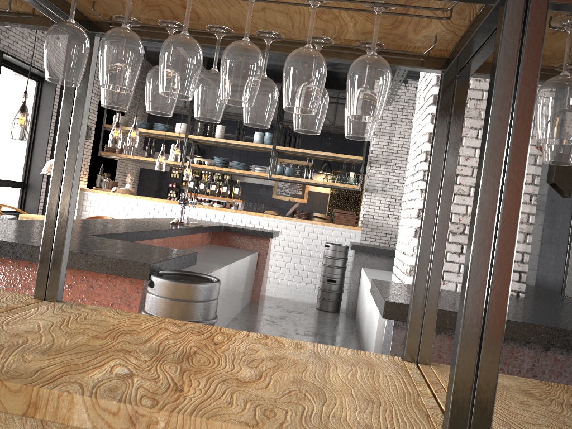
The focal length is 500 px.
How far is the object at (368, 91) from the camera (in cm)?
140.9
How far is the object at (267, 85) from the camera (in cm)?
143.9
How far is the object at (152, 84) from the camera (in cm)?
146.9
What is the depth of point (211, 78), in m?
1.403
